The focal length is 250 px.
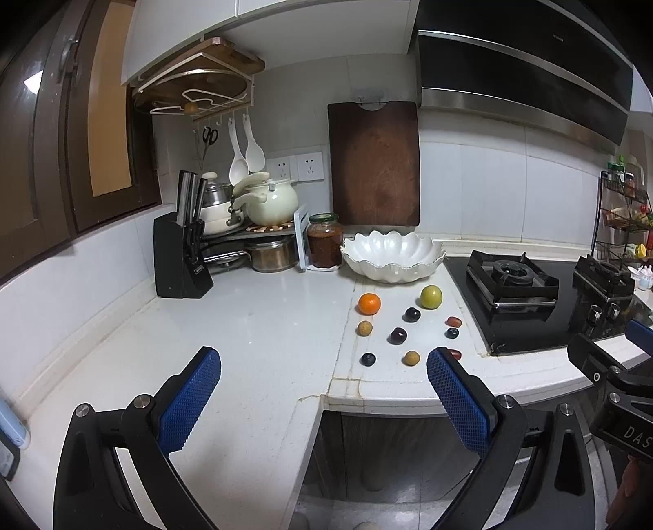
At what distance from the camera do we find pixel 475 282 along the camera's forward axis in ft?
1.798

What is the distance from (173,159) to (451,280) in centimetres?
92.2

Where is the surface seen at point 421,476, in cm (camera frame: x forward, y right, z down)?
(44.4, 24.3, 49.7)

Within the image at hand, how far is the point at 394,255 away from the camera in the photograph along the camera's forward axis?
0.735 metres

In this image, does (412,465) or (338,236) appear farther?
(338,236)

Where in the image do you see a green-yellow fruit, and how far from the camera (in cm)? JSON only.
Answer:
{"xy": [431, 296], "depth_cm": 46.8}

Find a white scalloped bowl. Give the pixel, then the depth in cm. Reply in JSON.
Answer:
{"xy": [394, 254], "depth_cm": 74.0}

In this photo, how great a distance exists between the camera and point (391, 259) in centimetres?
71.6

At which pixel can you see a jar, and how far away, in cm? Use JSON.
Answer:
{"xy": [324, 241], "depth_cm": 67.3}

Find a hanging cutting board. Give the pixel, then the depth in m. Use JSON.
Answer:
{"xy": [376, 162], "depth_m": 0.671}

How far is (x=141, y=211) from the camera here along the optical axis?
0.634 meters

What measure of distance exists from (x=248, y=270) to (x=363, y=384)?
54.5 centimetres

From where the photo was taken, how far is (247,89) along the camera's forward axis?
55.9 centimetres

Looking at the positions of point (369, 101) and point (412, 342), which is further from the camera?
point (369, 101)

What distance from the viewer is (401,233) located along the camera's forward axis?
77.4 cm

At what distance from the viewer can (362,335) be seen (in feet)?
1.399

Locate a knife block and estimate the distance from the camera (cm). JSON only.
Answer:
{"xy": [179, 254], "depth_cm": 55.1}

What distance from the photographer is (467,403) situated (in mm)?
69

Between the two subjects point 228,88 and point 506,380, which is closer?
point 506,380

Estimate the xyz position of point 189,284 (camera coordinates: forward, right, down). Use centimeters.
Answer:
(58.9, -35.0, 2.0)

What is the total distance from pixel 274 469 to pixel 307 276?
511mm

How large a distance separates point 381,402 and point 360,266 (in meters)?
0.337
